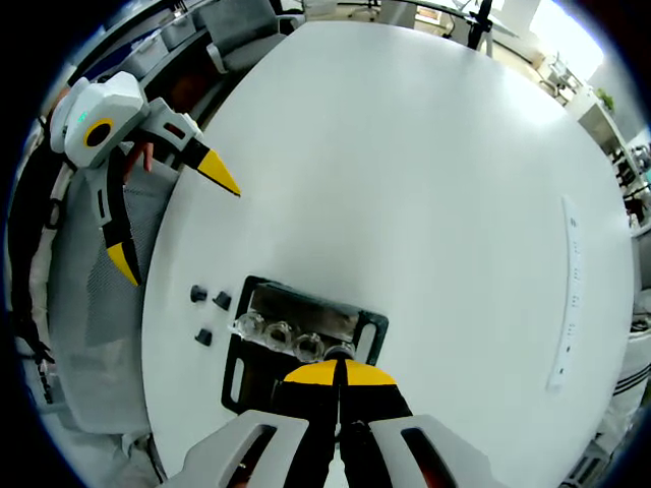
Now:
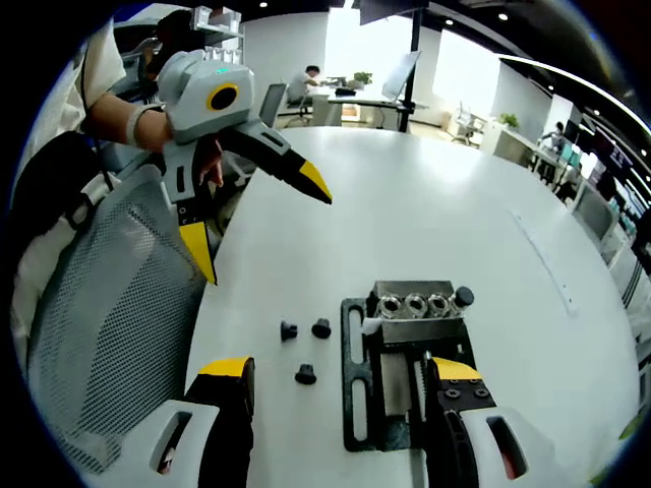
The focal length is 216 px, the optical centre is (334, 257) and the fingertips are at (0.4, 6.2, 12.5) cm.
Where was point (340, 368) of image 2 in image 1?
[229, 341]
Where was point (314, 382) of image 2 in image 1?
[209, 346]
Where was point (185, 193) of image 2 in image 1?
[105, 218]
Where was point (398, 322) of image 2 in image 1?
[253, 342]
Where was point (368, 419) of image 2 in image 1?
[241, 390]
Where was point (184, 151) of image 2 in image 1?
[100, 173]
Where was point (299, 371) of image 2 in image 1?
[199, 334]
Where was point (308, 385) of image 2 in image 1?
[205, 346]
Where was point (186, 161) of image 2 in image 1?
[102, 183]
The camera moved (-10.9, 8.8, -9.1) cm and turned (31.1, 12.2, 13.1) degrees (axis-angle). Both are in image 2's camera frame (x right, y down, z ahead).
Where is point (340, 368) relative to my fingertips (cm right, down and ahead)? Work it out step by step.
In image 1: (229, 341)
Lens distortion: too large to triangulate
Depth: about 17.9 cm
Right of the camera: about 0.5 cm
Down from the camera: about 10.1 cm
Offset = (right, down, depth) - fingertips = (0.5, 10.1, 17.9) - (0.4, 6.2, 12.5) = (0.1, 3.9, 5.4) cm
Between the fingers? no
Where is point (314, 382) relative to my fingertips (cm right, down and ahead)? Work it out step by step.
In image 1: (209, 346)
Lens distortion: too large to triangulate
Depth: about 16.9 cm
Right of the camera: about -1.8 cm
Down from the camera: about 11.2 cm
Offset = (right, down, depth) - fingertips = (-1.8, 11.2, 16.9) - (0.4, 6.2, 12.5) = (-2.2, 5.0, 4.4) cm
Between the fingers? no
